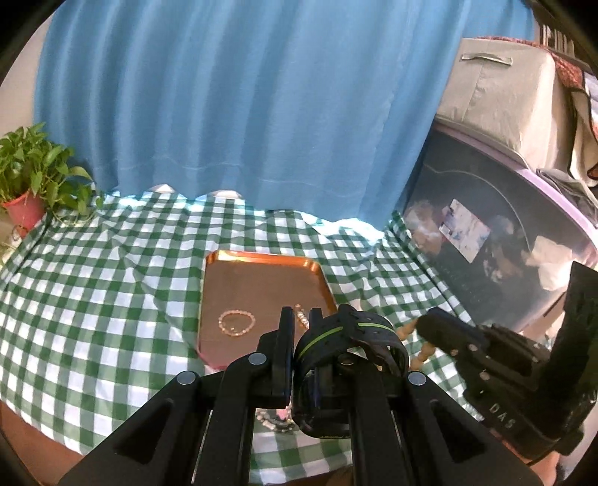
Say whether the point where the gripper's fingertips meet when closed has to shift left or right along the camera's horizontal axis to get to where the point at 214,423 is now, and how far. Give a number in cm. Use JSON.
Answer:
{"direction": "left", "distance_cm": 2.3}

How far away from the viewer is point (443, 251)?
0.584 m

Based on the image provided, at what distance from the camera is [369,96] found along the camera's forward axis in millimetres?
462

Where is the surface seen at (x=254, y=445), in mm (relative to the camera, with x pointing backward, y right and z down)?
(-220, -59, 255)

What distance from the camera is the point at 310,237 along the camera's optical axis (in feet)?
2.060

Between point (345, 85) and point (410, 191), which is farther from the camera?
point (410, 191)

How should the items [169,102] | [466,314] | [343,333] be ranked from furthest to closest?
[466,314]
[169,102]
[343,333]

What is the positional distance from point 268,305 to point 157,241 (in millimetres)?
295

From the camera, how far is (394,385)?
6.7cm

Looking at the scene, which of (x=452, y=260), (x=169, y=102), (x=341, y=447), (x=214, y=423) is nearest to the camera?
(x=214, y=423)

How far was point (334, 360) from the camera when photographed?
0.254ft

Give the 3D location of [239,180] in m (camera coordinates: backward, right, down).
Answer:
(-0.637, -0.178, -0.213)

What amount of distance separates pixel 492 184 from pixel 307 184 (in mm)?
504

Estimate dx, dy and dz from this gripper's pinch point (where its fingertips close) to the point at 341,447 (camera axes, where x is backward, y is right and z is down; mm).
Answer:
(-108, 60, 245)

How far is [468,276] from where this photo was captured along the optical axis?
1.611 ft

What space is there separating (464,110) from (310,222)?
0.561 m

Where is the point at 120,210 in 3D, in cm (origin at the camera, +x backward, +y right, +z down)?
(-48.9, -49.9, -11.9)

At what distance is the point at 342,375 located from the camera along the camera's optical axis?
0.073 metres

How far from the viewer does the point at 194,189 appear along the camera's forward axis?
1.903 ft

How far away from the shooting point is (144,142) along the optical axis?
1.513 feet

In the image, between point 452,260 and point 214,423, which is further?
point 452,260

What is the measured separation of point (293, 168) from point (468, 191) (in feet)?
1.596

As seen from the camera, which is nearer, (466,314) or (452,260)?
(466,314)

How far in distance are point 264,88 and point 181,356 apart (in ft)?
1.939

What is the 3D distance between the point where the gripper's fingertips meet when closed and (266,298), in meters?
0.313

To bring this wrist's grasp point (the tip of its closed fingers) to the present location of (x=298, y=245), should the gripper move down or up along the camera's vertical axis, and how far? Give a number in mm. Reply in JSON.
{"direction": "up", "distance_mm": 53}

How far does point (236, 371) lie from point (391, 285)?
0.560m
